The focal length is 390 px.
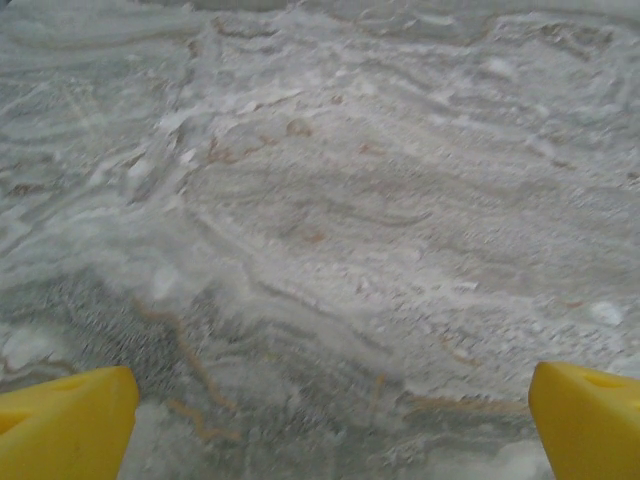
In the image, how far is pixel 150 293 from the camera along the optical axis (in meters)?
0.159

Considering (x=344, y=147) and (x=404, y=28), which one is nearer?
(x=344, y=147)

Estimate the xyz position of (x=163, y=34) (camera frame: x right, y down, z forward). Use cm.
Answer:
(-11.7, -14.9, 28.0)

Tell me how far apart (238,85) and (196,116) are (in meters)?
0.036

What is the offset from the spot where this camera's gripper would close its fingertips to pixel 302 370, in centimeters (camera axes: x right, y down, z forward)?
(-0.9, 1.2, 4.8)

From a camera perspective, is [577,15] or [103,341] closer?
[103,341]

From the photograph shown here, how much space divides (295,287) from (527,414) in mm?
94

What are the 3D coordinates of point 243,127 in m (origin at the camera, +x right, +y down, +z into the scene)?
(-0.045, -0.063, 0.218)

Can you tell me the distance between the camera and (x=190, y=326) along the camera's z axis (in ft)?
0.495

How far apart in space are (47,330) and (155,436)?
64mm

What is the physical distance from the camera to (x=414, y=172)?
0.196m

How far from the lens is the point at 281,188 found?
0.628 feet

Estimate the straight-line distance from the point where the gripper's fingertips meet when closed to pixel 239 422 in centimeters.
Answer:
5.5

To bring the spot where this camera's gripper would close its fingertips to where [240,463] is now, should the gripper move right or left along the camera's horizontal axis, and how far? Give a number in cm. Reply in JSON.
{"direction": "left", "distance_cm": 2.8}

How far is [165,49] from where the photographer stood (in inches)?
10.57

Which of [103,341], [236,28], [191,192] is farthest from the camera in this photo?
[236,28]

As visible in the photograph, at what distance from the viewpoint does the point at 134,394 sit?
0.313ft

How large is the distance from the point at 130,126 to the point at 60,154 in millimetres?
39

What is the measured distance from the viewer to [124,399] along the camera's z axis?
9.0cm

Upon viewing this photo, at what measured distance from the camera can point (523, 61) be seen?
0.253 m

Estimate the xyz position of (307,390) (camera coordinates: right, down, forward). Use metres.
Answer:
(-0.006, 0.052, 0.136)

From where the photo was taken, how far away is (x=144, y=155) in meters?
0.207

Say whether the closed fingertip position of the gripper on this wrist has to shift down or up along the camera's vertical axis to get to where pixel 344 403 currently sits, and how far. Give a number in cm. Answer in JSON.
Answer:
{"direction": "down", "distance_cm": 2.1}

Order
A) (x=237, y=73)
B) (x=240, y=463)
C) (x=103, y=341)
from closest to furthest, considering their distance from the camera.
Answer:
1. (x=240, y=463)
2. (x=103, y=341)
3. (x=237, y=73)

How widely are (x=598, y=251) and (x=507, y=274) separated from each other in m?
0.044

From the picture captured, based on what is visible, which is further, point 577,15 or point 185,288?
point 577,15

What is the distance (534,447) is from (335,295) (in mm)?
84
